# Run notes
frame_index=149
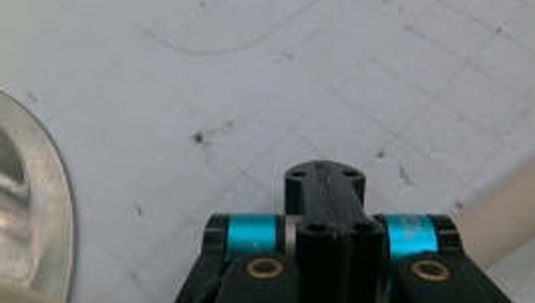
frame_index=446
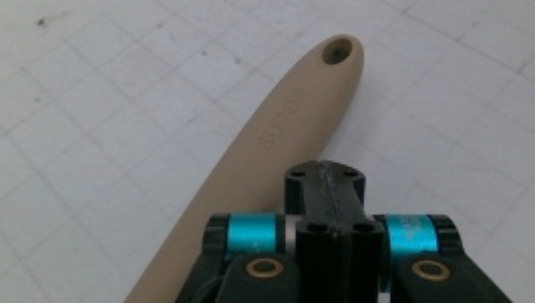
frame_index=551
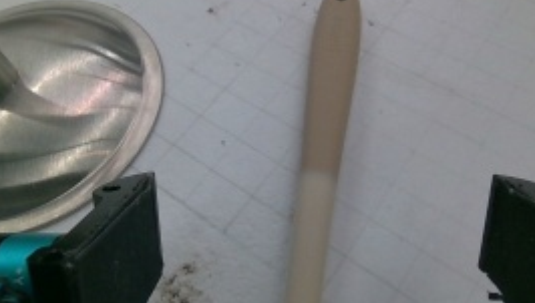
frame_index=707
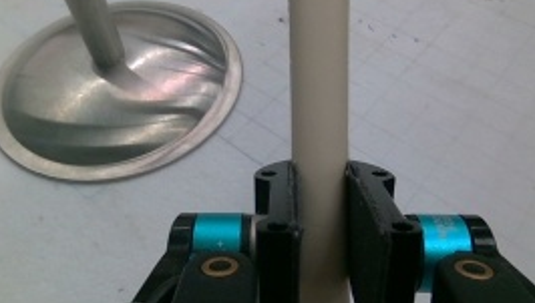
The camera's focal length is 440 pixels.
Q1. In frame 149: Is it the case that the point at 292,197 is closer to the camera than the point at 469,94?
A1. Yes.

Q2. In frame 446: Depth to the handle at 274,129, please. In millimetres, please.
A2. 117 millimeters.

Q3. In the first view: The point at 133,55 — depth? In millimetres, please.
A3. 148 millimeters.

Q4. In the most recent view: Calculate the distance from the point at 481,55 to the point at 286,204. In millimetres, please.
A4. 242 millimeters.

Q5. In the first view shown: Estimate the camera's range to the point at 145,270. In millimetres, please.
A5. 108 millimeters.

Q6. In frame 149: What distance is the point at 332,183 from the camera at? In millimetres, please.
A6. 88 millimeters.

